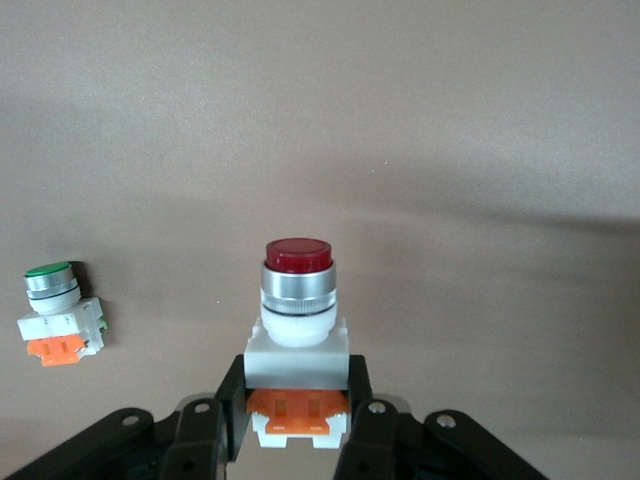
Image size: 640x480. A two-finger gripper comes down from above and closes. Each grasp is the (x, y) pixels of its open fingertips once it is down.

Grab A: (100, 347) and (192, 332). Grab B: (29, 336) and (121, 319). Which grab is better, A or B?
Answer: B

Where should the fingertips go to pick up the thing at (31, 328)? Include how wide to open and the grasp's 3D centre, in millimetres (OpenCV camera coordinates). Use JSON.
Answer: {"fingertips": [[23, 305], [118, 317]], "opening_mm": 64, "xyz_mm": [-171, 46, 262]}

